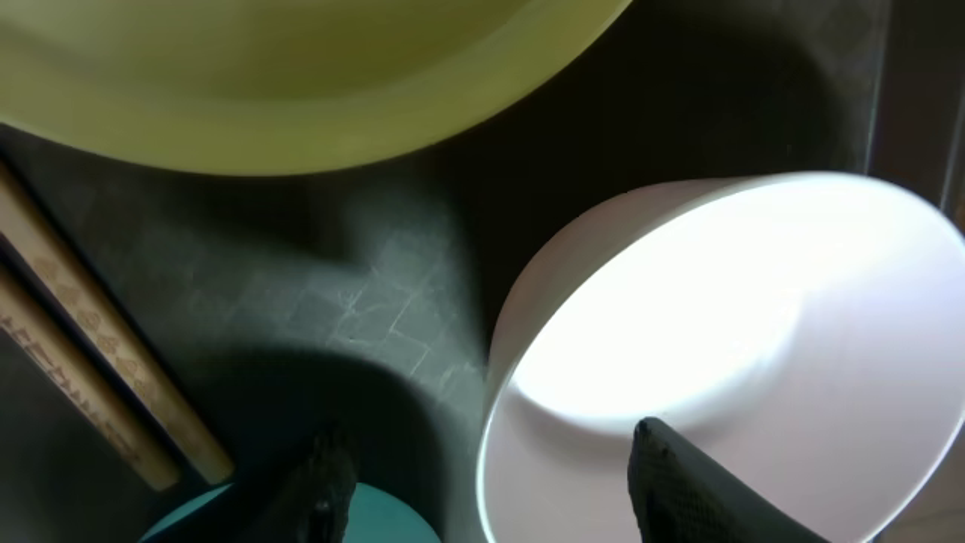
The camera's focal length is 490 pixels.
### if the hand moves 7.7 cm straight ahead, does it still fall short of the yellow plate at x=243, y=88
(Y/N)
N.

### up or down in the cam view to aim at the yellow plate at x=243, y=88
up

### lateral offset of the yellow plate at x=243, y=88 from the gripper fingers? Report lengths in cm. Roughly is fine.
left 5

